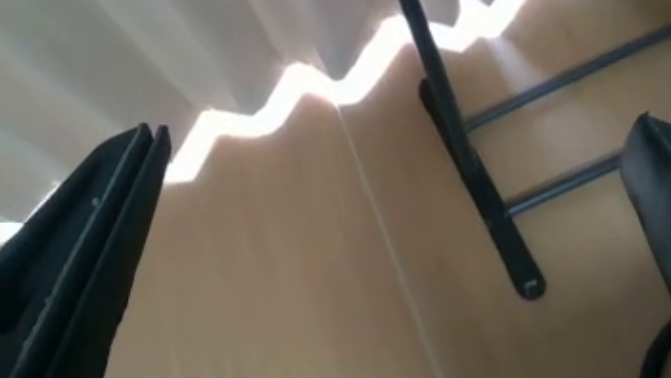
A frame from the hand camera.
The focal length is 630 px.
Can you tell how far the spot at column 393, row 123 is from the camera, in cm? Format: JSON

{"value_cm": 99.8}

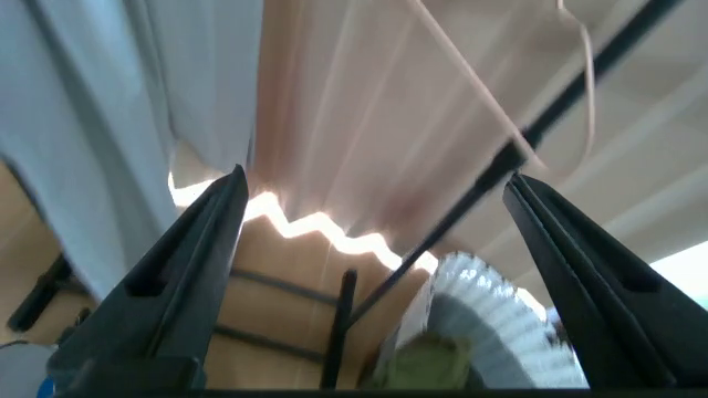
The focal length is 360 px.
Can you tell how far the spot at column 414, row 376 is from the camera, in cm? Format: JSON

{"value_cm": 52.6}

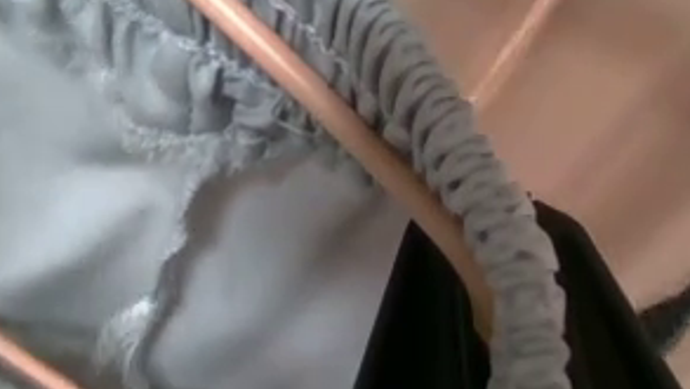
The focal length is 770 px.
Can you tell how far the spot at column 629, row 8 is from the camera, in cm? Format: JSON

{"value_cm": 59.5}

